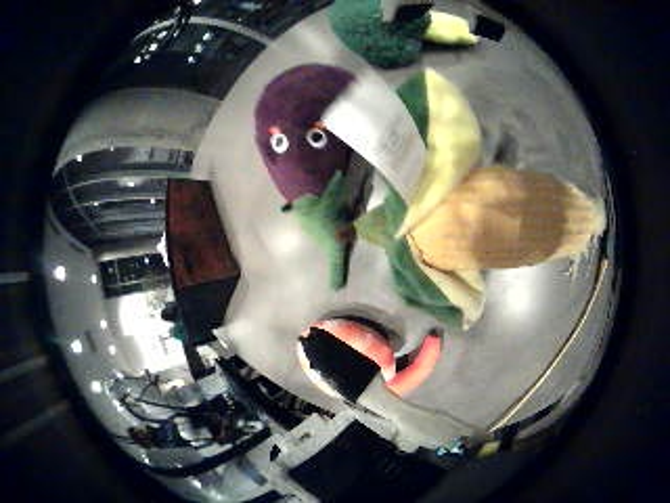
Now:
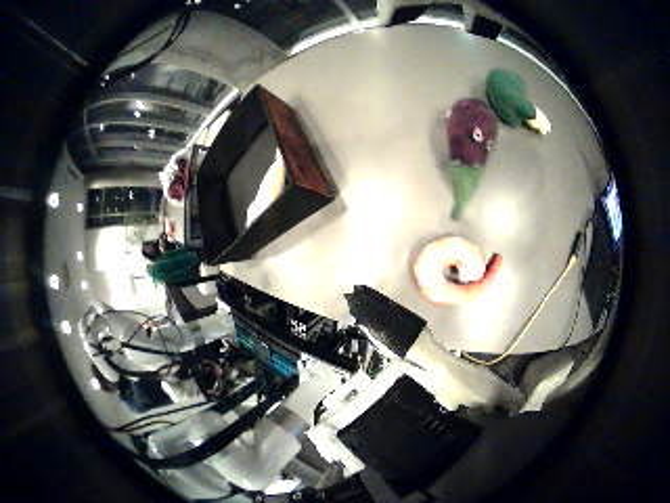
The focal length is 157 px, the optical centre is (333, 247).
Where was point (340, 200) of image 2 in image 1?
[244, 277]
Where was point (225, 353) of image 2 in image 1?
[231, 405]
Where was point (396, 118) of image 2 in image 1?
[260, 163]
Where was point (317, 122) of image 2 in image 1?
[220, 194]
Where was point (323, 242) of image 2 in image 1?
[247, 317]
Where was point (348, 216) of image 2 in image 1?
[252, 293]
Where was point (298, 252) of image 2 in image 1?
[239, 325]
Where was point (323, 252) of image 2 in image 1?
[251, 327]
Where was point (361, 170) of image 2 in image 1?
[247, 242]
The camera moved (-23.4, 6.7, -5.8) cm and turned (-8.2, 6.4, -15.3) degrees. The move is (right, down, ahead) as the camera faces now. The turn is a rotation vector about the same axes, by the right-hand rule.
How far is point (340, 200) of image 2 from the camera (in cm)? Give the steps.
In image 1: (244, 277)
Lens distortion: too large to triangulate
Depth ≈ 33.2 cm
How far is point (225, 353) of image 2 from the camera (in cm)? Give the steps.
In image 1: (231, 405)
Lens distortion: too large to triangulate
Depth ≈ 52.4 cm
